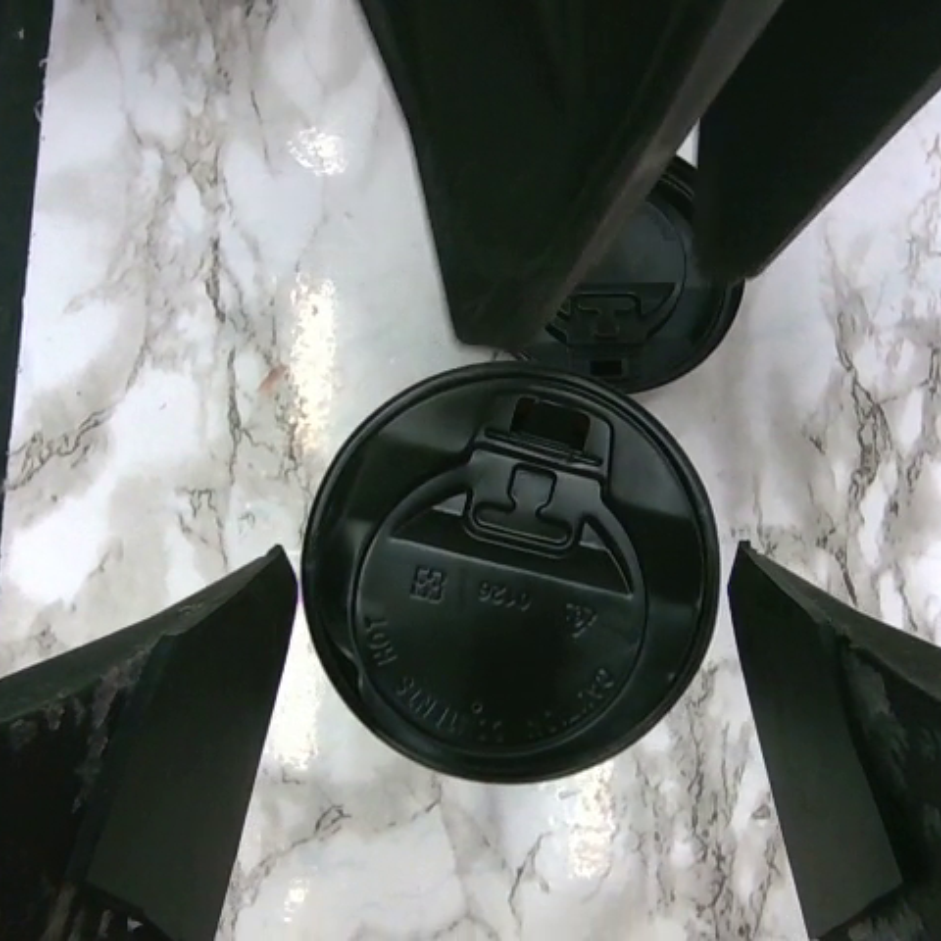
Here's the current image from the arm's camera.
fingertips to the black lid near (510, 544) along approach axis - 0.9 cm
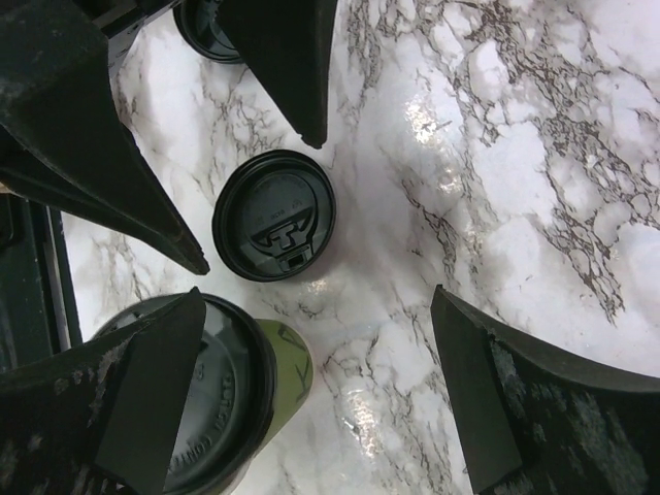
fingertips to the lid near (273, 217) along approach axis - 12.1 cm
